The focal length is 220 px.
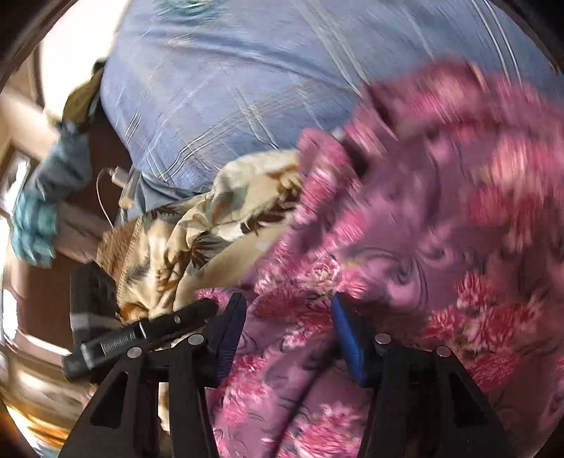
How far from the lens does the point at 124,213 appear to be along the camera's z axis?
47.7 cm

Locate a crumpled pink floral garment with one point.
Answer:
(405, 246)

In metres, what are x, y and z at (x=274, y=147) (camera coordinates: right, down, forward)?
(-0.015, -0.119, 0.264)

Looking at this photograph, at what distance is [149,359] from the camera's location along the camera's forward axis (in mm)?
60

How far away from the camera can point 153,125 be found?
1.082 ft

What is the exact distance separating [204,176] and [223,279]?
0.221 metres

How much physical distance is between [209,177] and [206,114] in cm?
12.6

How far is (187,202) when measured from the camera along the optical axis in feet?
1.277

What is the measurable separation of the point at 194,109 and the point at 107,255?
0.414m

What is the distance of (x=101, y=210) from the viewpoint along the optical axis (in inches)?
19.47

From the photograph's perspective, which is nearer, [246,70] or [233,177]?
[246,70]

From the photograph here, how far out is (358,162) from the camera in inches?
6.25

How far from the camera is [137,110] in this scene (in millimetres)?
312

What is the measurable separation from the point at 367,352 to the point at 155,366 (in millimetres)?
78

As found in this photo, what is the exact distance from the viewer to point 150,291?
347 millimetres

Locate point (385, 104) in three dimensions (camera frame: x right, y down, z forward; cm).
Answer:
(7.8, -10.6, 13.3)

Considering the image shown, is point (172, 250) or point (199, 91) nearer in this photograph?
point (199, 91)
